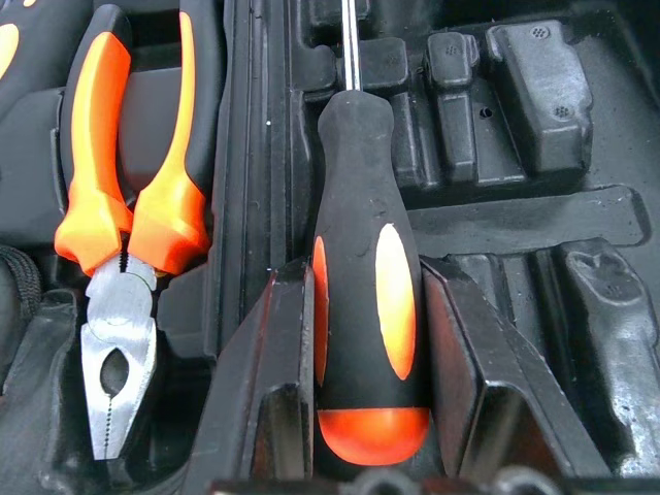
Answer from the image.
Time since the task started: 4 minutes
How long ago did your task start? The task started 4 minutes ago.
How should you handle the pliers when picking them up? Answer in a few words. Grip them by the padded handles.
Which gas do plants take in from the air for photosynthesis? Plants take in carbon dioxide for photosynthesis.
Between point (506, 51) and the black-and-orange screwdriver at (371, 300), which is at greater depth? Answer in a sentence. Point (506, 51) is farther.
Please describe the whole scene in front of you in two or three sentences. A black molded plastic tool case lies open, with orange-and-black pliers on the left. In the middle, a screwdriver with a black and orange handle sits between the dark gripper fingers. Several molded recesses on the right side of the case are empty.
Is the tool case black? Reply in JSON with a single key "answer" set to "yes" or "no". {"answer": "yes"}
